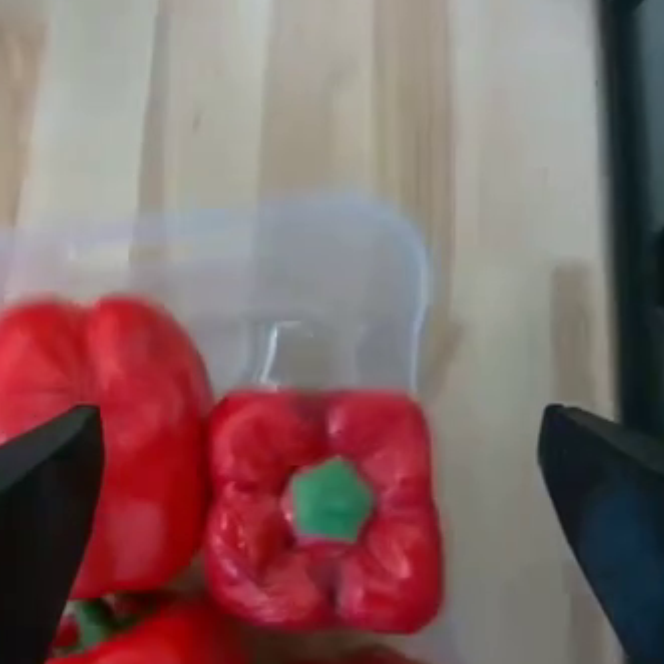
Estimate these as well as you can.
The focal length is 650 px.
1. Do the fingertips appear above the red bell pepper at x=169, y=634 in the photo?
yes
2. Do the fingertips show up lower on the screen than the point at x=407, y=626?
no
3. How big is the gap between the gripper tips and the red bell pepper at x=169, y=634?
9.0cm
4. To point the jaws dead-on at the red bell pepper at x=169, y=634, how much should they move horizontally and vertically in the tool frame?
3.5cm to the left and 7.7cm down
